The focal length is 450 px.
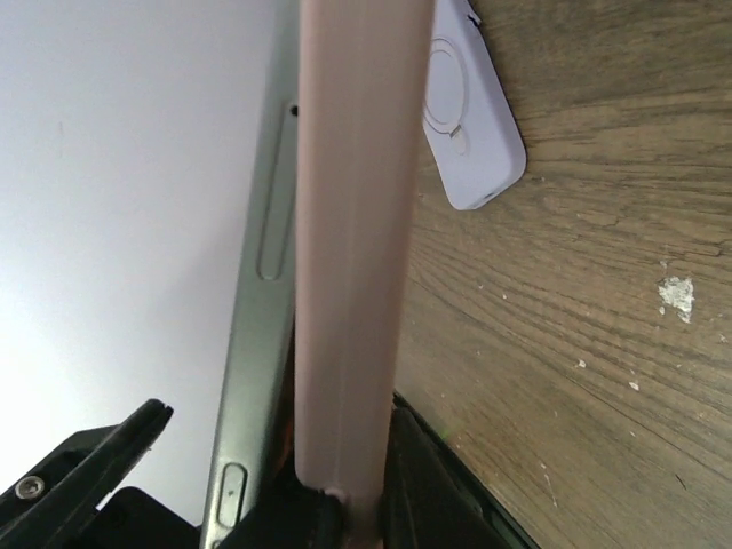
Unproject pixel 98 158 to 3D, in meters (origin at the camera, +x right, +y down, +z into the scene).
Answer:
(-0.338, -0.148, 0.565)

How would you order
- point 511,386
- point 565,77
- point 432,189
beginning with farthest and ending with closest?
point 432,189 → point 511,386 → point 565,77

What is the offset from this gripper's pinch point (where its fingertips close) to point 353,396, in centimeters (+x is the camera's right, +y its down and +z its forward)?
(-0.3, -2.0, -4.3)

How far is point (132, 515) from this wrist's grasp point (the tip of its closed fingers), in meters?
0.10

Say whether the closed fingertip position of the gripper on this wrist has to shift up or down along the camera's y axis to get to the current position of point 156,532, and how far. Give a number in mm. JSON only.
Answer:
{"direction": "down", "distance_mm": 49}

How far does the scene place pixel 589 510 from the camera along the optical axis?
28.6cm

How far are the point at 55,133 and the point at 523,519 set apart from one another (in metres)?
0.66

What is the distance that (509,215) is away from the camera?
0.28 meters

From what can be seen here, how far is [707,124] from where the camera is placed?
0.16 m

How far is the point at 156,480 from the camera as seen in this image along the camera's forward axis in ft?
2.35

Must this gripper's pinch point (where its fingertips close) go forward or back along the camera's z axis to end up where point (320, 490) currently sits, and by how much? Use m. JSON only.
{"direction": "back", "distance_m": 0.034}

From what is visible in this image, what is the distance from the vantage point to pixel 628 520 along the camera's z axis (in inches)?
10.06

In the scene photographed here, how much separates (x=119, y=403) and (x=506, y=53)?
2.244 feet

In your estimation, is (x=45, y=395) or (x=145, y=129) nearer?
(x=145, y=129)

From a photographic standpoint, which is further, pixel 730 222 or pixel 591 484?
pixel 591 484

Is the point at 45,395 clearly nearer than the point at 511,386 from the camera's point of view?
No

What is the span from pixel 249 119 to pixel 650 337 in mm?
565

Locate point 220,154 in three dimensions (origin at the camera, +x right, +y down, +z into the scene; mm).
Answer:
(-200, -167, 620)

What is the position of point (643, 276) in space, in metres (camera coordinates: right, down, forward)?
(0.128, 0.001, 0.202)

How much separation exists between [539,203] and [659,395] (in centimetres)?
11.4

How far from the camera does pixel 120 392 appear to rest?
2.152ft

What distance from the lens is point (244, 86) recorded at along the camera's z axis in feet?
2.00

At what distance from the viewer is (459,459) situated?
0.46 metres

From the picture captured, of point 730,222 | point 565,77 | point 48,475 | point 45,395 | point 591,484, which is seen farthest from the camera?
point 45,395

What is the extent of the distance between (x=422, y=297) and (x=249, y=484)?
377 mm

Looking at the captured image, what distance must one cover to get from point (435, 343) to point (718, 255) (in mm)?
282

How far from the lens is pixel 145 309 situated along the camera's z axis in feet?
2.09
